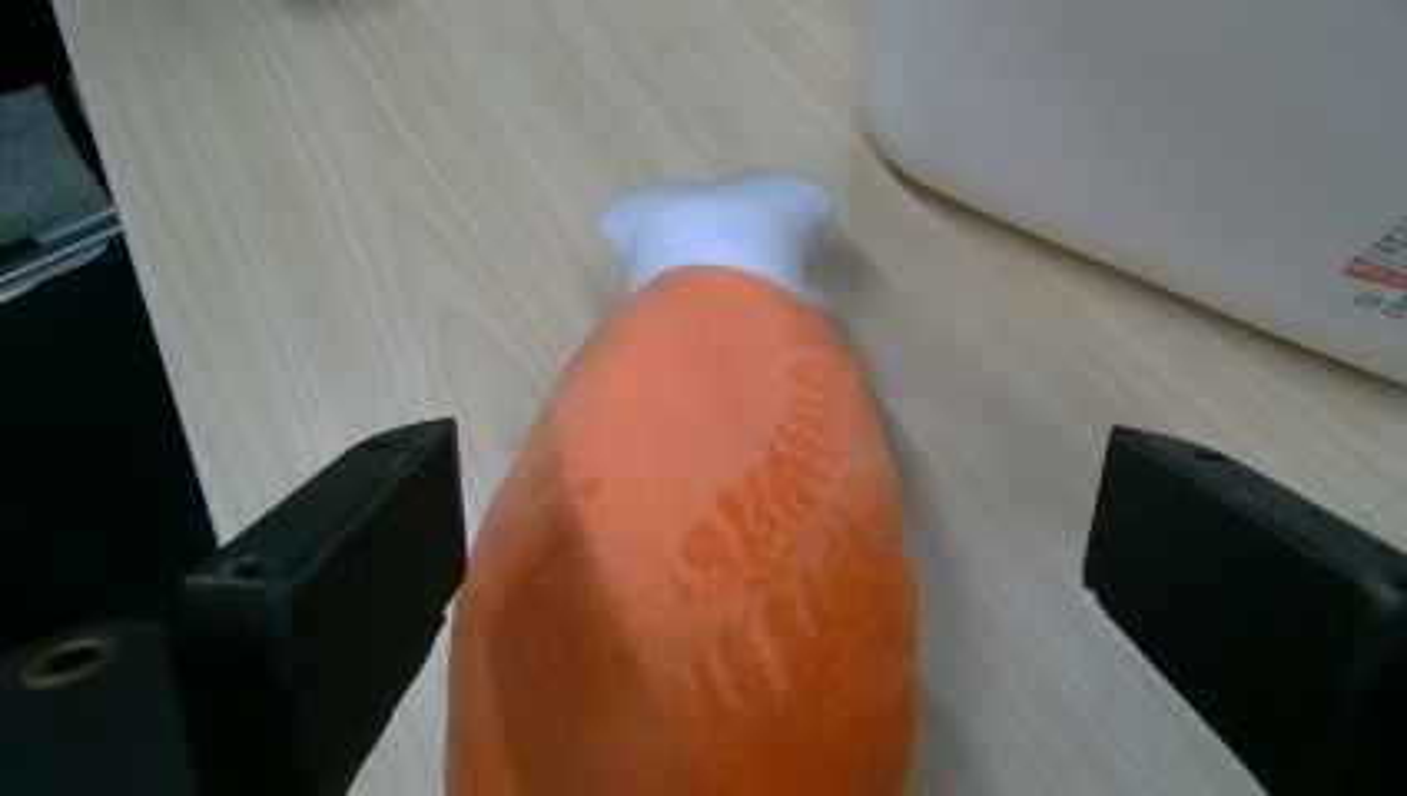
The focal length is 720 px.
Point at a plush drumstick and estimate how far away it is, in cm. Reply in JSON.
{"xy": [681, 655], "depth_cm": 9.6}
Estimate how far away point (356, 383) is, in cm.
17.7
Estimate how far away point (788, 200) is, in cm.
15.2
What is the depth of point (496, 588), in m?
0.105
